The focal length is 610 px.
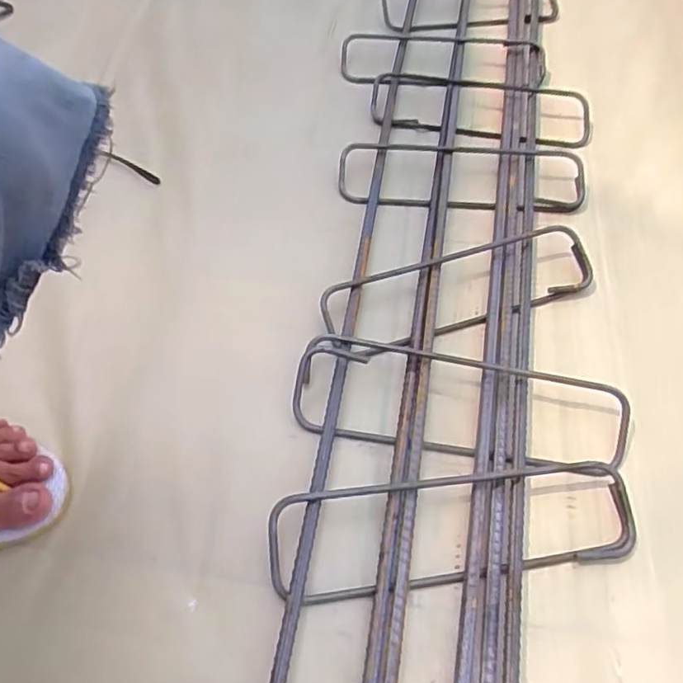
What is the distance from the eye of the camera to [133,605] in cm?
46.8

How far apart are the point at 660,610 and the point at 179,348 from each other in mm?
487

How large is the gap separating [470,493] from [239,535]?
0.201 m

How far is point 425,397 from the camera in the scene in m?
0.577

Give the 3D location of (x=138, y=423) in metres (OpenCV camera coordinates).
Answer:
(-0.192, 0.077, 0.575)

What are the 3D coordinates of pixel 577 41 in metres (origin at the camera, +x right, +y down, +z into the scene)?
(0.419, -0.533, 1.081)

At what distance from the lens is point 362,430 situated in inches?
22.43

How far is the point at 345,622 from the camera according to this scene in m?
0.474

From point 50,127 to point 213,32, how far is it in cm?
67.9

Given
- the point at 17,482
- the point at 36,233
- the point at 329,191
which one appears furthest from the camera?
the point at 329,191

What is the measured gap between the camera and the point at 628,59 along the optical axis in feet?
3.605

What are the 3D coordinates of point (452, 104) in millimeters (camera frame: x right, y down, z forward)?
(161, -343, 881)

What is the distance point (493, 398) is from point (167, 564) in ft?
1.061

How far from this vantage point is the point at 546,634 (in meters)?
0.475

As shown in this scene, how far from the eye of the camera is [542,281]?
70.9 centimetres

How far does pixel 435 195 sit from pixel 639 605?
19.66 inches

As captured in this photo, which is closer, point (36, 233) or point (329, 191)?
point (36, 233)

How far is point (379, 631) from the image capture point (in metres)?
0.447

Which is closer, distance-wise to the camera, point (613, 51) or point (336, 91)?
point (336, 91)

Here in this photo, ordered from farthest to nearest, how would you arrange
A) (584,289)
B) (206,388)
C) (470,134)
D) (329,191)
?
(470,134)
(329,191)
(584,289)
(206,388)

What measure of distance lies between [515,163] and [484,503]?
1.579ft

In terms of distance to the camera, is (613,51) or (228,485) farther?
(613,51)

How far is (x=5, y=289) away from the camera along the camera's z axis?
26.6cm
